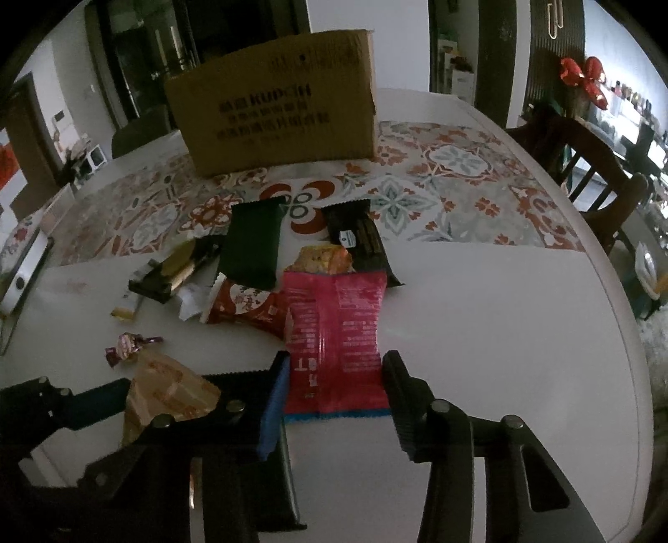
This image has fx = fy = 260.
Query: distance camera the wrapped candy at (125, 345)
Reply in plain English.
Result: The distance between the camera and the wrapped candy at (125, 345) comes out to 13.4 cm.
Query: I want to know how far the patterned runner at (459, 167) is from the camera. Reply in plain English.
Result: The scene depth at the patterned runner at (459, 167) is 24.2 cm.
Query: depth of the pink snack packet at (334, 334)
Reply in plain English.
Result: The pink snack packet at (334, 334) has a depth from the camera of 11.8 cm.
